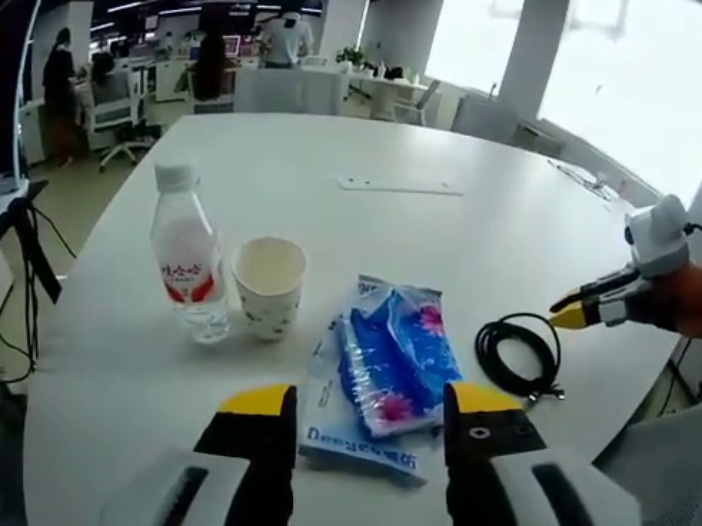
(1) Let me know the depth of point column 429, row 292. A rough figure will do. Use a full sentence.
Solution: The picture puts point column 429, row 292 at a depth of 334 millimetres.
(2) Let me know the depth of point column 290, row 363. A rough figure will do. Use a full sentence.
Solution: The picture puts point column 290, row 363 at a depth of 266 millimetres.
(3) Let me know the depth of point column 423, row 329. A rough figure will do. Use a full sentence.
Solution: The picture puts point column 423, row 329 at a depth of 297 millimetres.
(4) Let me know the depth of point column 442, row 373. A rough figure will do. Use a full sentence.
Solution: The picture puts point column 442, row 373 at a depth of 259 millimetres.
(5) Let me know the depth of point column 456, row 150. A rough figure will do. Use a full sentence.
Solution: The picture puts point column 456, row 150 at a depth of 960 millimetres.
